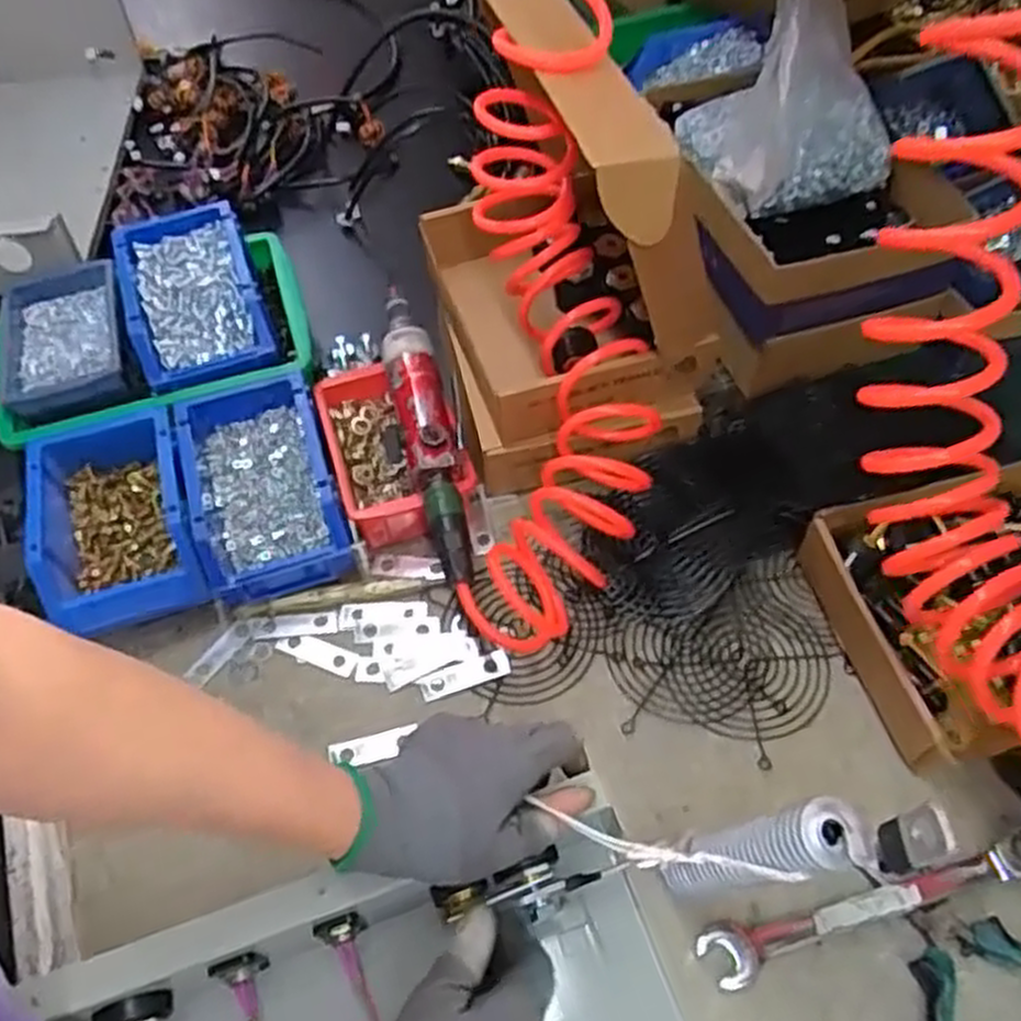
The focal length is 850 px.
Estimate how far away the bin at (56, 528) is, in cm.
63.4
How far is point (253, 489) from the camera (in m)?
0.614
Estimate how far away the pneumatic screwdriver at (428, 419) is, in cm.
63.0
